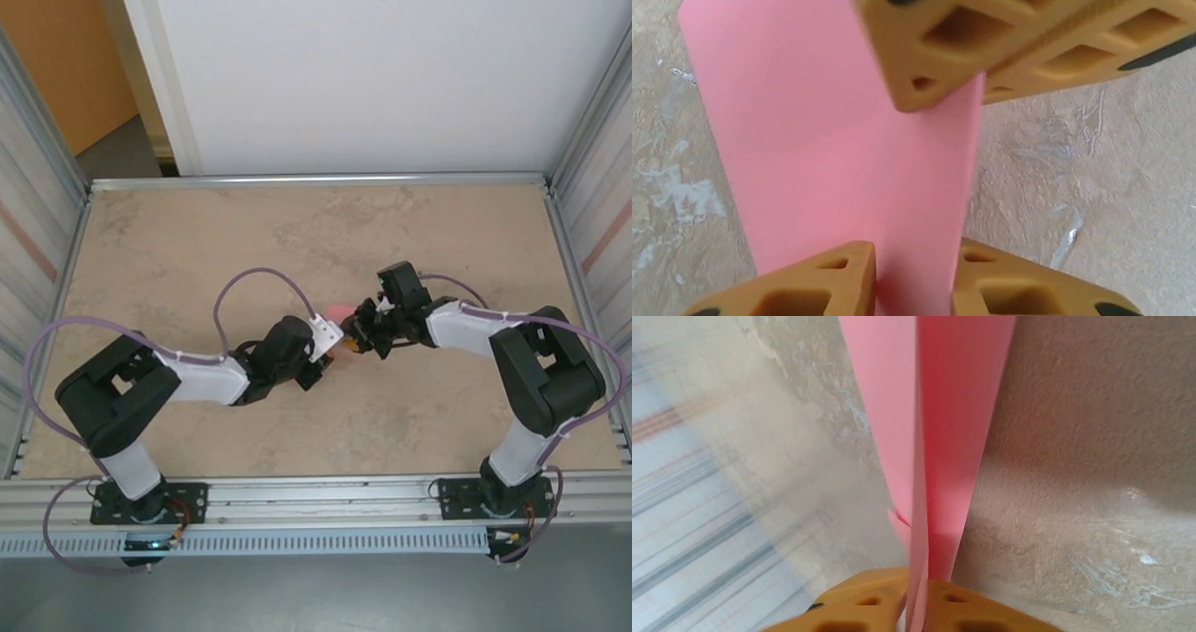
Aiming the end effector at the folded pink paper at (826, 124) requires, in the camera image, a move up.
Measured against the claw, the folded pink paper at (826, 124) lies left.
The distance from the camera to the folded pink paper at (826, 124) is 12 cm.
